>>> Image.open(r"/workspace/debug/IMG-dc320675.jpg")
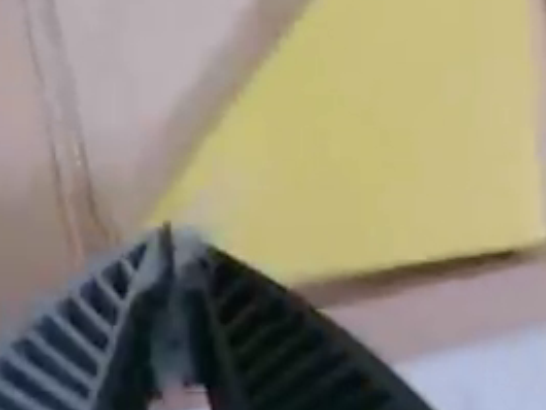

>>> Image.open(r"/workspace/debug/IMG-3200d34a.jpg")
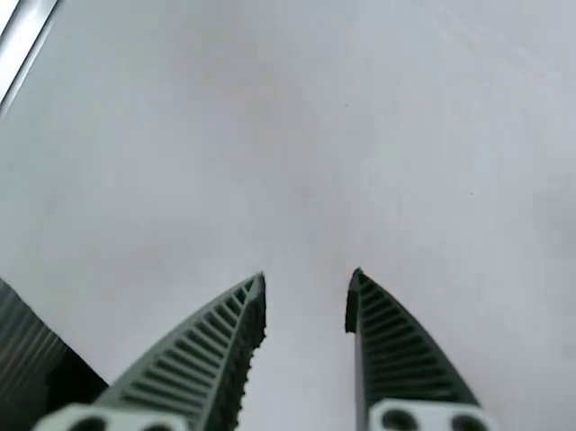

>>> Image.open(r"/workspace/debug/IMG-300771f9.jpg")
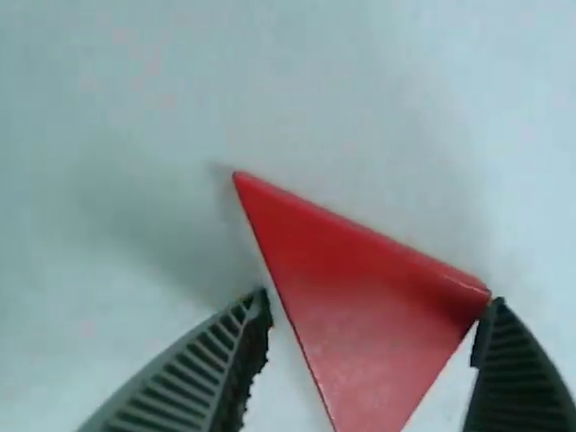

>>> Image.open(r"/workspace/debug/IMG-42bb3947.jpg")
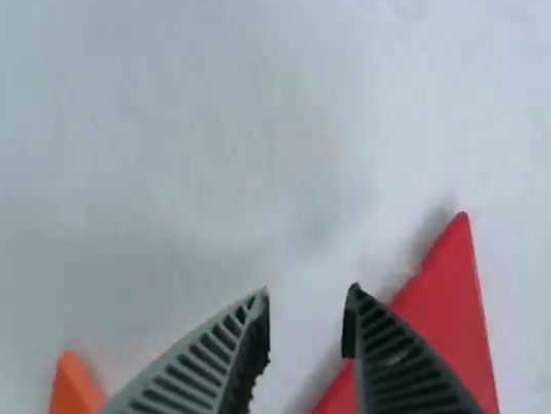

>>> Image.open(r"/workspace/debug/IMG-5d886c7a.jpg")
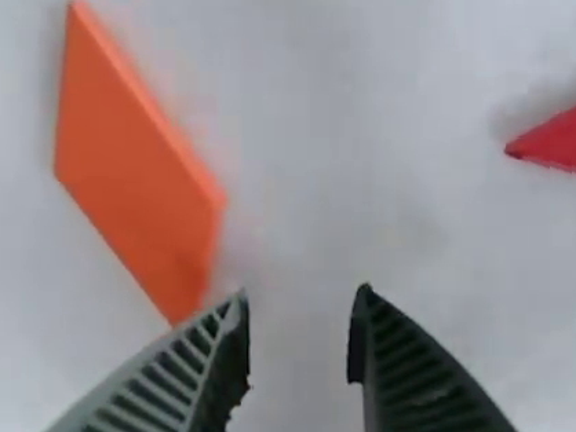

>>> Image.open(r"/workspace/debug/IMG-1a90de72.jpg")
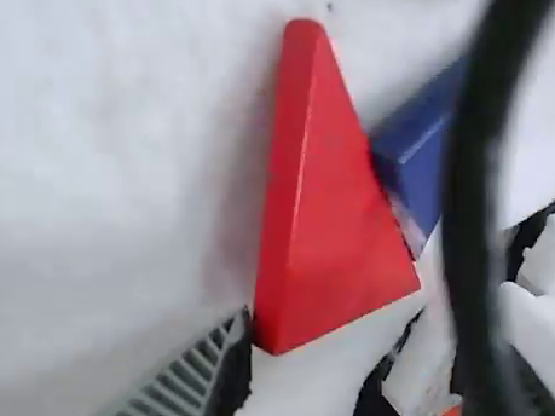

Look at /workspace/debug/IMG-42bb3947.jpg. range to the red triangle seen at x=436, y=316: 16.1 cm.
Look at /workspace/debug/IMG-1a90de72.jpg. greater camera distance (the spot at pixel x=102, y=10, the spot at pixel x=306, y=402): The spot at pixel x=306, y=402.
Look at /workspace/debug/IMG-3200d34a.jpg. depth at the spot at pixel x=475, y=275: 20.9 cm.
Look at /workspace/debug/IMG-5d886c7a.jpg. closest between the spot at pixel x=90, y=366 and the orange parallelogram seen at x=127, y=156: The orange parallelogram seen at x=127, y=156.
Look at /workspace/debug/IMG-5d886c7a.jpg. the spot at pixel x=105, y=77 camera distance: 12.6 cm.
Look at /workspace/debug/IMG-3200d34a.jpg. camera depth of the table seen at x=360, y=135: 21.9 cm.
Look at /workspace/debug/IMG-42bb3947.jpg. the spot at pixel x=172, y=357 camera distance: 9.8 cm.
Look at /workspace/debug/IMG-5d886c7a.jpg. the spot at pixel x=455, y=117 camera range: 13.2 cm.
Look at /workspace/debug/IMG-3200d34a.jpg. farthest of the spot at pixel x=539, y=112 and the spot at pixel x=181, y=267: The spot at pixel x=181, y=267.
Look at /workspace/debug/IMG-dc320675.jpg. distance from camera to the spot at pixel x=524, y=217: 14.4 cm.
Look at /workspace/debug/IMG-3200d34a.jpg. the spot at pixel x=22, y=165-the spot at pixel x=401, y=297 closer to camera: The spot at pixel x=401, y=297.
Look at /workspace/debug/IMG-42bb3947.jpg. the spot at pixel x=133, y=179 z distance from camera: 16.4 cm.
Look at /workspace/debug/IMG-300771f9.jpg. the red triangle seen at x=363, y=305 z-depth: 12.7 cm.
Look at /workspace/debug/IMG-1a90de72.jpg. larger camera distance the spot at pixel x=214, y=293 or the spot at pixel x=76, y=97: The spot at pixel x=214, y=293.
